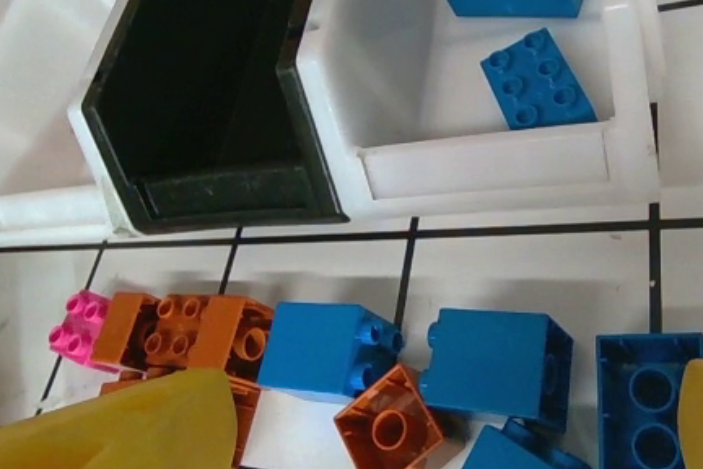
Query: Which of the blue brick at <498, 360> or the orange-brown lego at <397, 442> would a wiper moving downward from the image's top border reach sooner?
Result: the blue brick
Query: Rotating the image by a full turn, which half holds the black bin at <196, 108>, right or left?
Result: left
